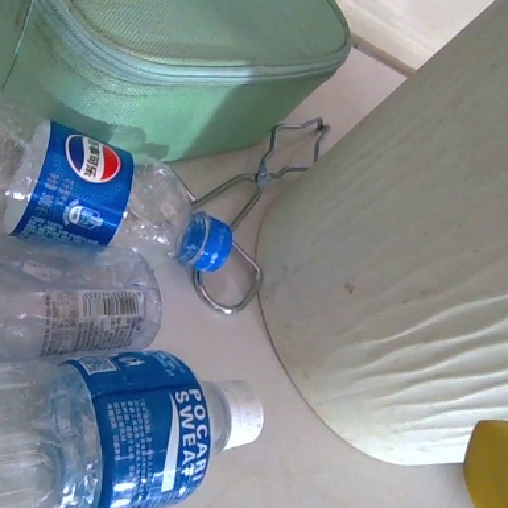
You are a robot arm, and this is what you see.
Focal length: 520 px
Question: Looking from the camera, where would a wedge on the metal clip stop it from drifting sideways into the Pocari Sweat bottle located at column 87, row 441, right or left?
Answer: Left.

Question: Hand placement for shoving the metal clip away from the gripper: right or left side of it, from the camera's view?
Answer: Left.

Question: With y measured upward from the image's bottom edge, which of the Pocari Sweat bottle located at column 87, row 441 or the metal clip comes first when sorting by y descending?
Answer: The metal clip.

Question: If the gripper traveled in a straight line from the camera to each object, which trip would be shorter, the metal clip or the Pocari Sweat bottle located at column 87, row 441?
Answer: The Pocari Sweat bottle.

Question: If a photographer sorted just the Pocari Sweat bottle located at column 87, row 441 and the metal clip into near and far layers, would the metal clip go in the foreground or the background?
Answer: The background.

